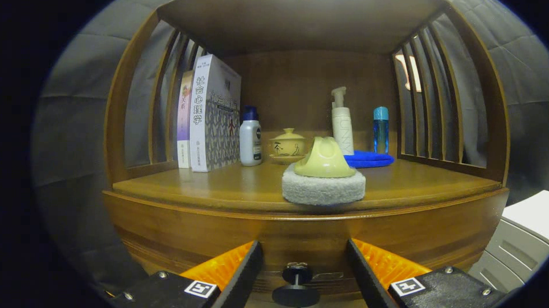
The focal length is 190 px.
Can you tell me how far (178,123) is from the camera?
0.367m

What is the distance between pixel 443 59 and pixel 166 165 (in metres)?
0.581

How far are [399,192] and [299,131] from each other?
0.368 meters

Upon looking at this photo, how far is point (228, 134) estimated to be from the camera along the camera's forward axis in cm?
41.5

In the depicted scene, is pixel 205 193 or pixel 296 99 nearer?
pixel 205 193

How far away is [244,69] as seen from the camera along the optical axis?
1.686ft

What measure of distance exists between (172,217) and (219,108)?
269 mm

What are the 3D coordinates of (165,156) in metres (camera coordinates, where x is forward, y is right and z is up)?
(0.345, -0.227, -0.002)

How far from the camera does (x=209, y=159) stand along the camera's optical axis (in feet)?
1.082

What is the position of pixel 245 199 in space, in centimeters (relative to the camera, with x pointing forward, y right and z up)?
(17.0, -2.7, -4.7)

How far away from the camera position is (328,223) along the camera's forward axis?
0.133 m

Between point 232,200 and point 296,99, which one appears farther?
point 296,99

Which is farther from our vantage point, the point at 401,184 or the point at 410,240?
the point at 401,184

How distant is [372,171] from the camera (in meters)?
0.269

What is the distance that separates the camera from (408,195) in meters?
0.143

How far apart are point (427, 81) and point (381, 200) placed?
1.119ft

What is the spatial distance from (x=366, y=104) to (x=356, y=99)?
0.031m

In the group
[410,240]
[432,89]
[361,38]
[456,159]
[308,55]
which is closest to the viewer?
[410,240]

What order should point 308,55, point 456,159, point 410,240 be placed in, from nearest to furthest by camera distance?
1. point 410,240
2. point 456,159
3. point 308,55

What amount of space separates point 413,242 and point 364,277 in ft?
0.271

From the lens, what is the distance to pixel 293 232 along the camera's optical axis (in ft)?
0.450

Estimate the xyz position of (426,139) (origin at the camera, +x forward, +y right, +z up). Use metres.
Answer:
(0.304, 0.314, 0.040)

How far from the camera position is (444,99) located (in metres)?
0.225
